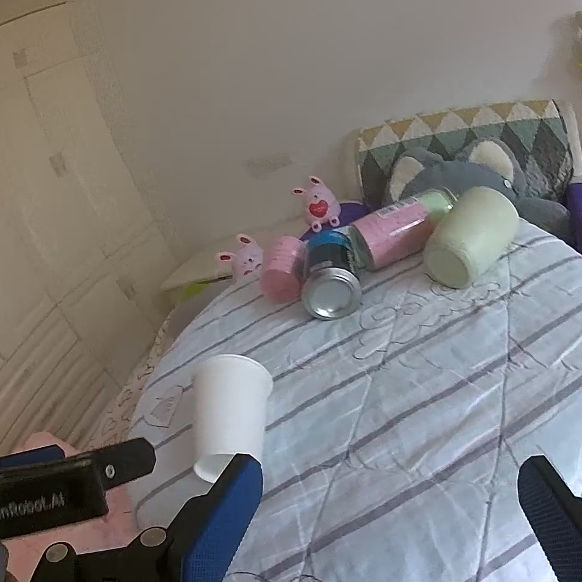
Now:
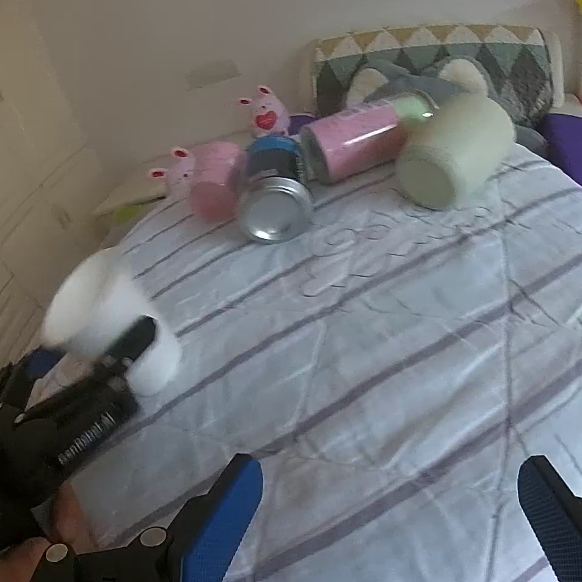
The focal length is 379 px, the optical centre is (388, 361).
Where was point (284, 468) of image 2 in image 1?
[338, 475]
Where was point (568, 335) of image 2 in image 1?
[553, 374]
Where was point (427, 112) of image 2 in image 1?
[449, 205]
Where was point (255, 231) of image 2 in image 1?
[317, 310]
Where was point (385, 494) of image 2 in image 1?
[410, 488]
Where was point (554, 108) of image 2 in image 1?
[575, 177]
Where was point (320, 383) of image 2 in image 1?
[367, 418]
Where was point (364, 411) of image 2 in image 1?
[397, 434]
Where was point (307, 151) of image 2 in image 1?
[355, 244]
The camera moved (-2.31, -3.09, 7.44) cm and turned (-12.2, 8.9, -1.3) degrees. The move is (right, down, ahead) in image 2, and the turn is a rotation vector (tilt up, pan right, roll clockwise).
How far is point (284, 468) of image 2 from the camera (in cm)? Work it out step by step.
Match in image 1: (338, 475)
Lens distortion: too large to triangulate
Depth by eye ~ 18.1 cm
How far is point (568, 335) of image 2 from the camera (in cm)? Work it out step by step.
Match in image 1: (553, 374)
Lens distortion: too large to triangulate
Depth by eye ~ 20.0 cm
